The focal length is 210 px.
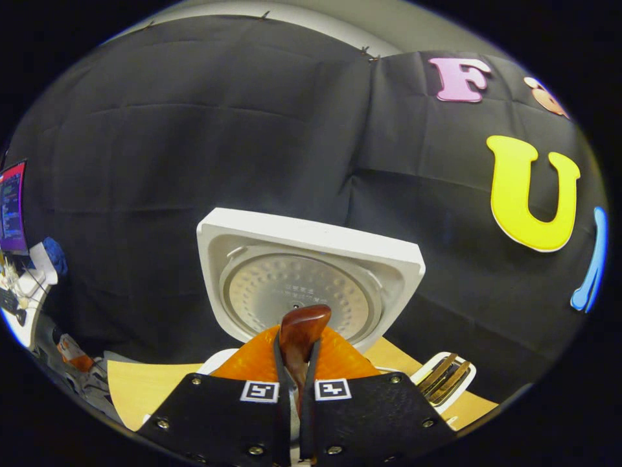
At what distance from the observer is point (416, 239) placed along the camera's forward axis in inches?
21.65

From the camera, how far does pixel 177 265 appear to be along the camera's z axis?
0.724m

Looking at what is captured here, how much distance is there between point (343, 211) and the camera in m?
0.746

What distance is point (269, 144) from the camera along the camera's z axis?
751 mm

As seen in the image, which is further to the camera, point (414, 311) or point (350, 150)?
point (350, 150)

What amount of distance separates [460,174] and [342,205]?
1.411 feet

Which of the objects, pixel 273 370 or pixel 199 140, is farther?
pixel 199 140

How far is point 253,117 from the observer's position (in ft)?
2.227

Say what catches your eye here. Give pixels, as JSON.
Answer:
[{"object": "monitor", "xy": [8, 207]}, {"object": "lid", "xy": [299, 286]}]

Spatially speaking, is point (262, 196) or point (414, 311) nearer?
point (414, 311)

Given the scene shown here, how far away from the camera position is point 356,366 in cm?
8.5

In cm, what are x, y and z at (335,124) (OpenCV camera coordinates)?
(9.3, -42.6, 62.8)

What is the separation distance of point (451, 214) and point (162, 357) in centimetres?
150.8

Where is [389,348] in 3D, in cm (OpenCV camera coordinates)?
(26.0, 41.4, 54.4)

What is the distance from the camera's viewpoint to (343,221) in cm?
75.5

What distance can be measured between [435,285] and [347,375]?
548 millimetres

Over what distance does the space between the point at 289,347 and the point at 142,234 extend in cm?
80.5

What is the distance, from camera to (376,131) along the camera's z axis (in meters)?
0.583
